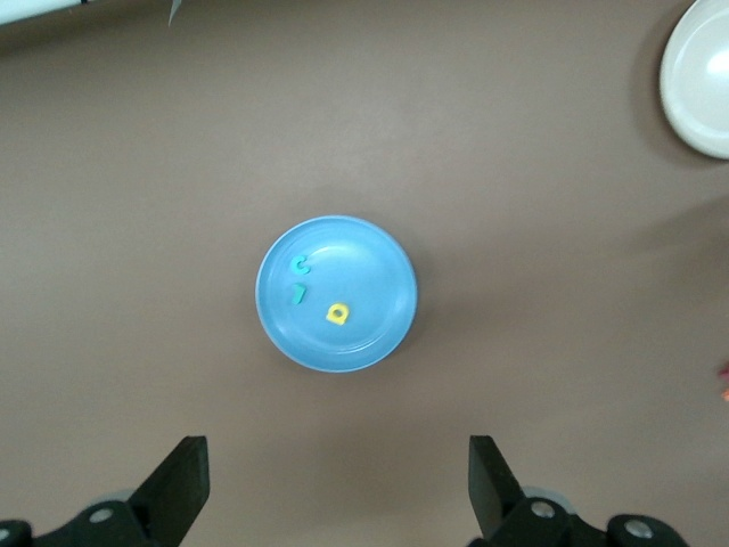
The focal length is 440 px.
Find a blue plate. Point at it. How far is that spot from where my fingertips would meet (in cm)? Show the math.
Where the fingertips would meet: pixel (340, 445), depth ≈ 16.4 cm
Blue plate: pixel (335, 284), depth ≈ 56.3 cm
Ahead = object depth − fingertip depth = 56.3 − 16.4 = 39.9 cm
Right of the fingertips ≈ -3.1 cm
Down from the fingertips ≈ -5.5 cm
Straight-line distance = √(ahead² + right² + down²) = √(39.9² + (-3.1)² + (-5.5)²) = 40.4 cm
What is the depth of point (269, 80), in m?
0.524
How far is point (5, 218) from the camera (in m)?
0.558
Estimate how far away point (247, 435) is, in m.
0.608
